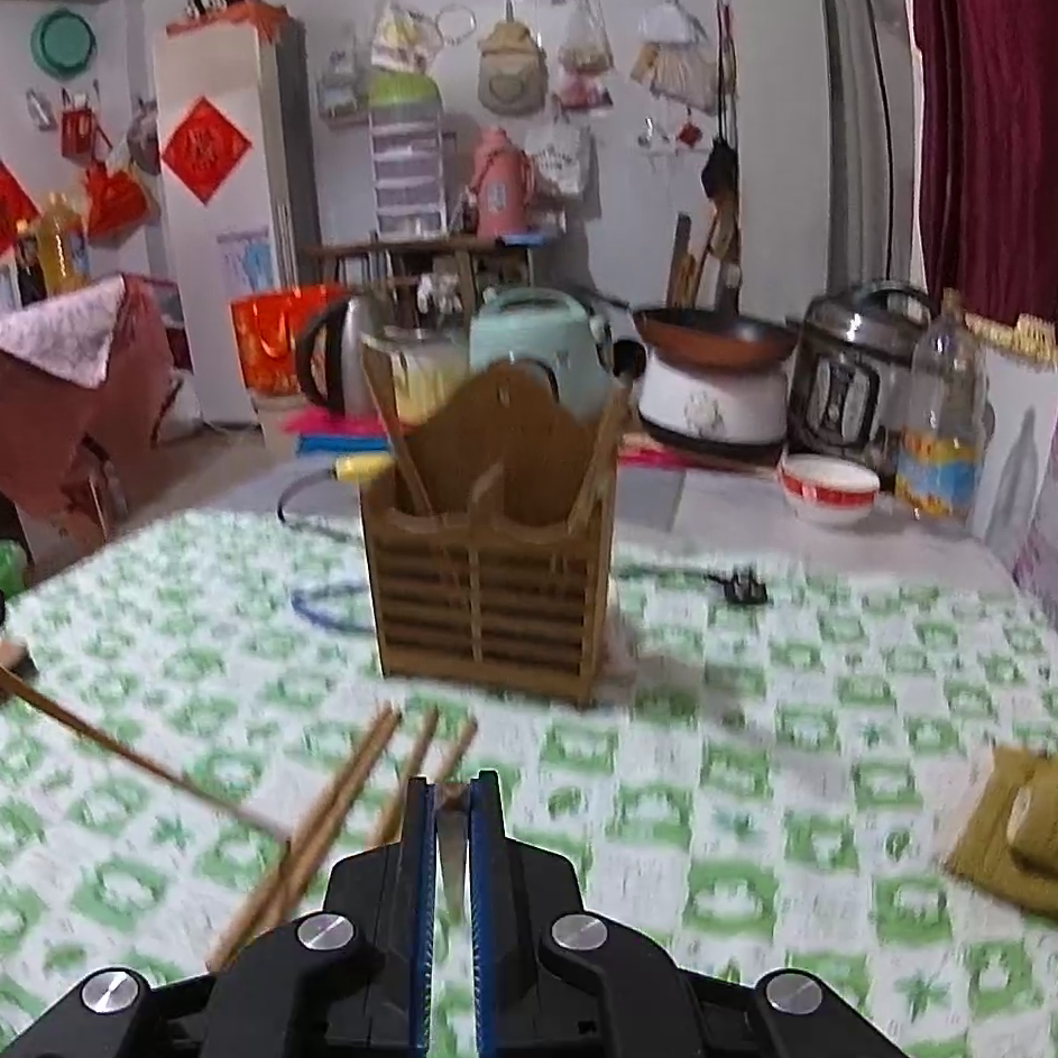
dist the chopstick at (269, 903) to the wooden slatted utensil holder at (487, 579), in centimeters? -> Best guess: 22.1 cm.
Determine the physical width of the wooden slatted utensil holder. Measure in centimeters. -> roughly 15.0 cm
Depth reading at the chopstick at (269, 903), in centimeters? -> Roughly 29.4 cm from the viewpoint.
What depth would a depth sensor at the camera report for the wooden slatted utensil holder, in centimeters? -> Its depth is about 41.0 cm.
